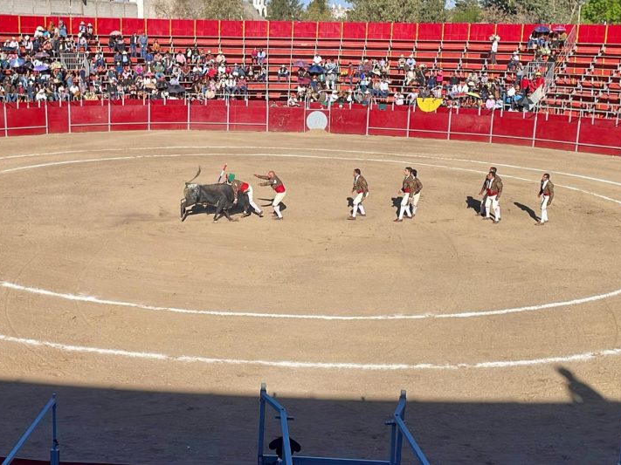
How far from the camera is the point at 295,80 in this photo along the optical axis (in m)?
52.6

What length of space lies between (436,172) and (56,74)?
980 inches

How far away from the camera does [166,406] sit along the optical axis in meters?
12.7

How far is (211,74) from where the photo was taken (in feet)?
169

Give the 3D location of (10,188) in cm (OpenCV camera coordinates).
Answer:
(-1018, -151, 2840)

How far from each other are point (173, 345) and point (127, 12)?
59.6 meters

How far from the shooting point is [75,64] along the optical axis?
165ft

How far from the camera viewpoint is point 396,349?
15.3m

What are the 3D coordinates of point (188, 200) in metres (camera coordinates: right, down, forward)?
(-3.49, -0.92, 23.81)

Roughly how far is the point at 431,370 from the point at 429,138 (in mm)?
30819

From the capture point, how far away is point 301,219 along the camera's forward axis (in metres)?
24.9

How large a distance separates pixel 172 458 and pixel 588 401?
6.65 meters

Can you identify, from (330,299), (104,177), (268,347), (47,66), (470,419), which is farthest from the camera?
(47,66)

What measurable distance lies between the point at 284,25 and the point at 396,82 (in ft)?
29.2

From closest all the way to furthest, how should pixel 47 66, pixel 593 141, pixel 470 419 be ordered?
pixel 470 419 → pixel 593 141 → pixel 47 66

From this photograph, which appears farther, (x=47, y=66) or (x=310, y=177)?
(x=47, y=66)

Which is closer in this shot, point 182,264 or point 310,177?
point 182,264

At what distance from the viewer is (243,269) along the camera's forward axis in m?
19.9

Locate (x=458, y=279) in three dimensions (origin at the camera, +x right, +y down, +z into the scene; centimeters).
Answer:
(347, 111, 1954)

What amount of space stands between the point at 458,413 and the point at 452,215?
13.8 m

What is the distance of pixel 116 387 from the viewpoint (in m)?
13.4

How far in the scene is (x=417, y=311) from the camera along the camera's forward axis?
17292 millimetres

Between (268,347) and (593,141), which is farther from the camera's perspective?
(593,141)
